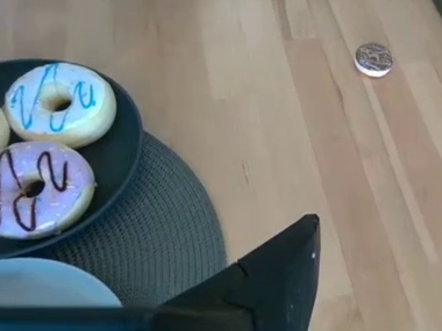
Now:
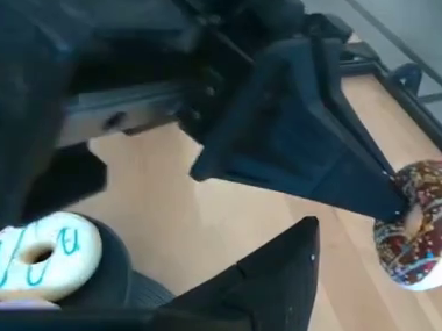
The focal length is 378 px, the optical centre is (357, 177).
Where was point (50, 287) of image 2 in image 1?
[70, 135]
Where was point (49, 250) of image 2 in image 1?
[68, 101]
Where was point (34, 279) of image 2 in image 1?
[56, 126]
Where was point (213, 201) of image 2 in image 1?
[224, 75]
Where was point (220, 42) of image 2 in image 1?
moved
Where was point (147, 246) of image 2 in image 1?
[159, 111]
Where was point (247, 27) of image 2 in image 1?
moved
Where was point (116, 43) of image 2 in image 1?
moved
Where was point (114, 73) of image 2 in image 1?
moved
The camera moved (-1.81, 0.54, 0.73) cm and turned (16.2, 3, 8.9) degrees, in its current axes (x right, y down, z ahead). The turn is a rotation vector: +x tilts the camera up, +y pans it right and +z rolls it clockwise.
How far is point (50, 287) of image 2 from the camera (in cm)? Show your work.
Match in image 1: (70, 135)
Lens distortion: too large to triangulate
Estimated depth ≈ 29.8 cm
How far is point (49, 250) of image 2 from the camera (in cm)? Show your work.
Match in image 1: (68, 101)
Lens distortion: too large to triangulate
Estimated depth ≈ 31.8 cm
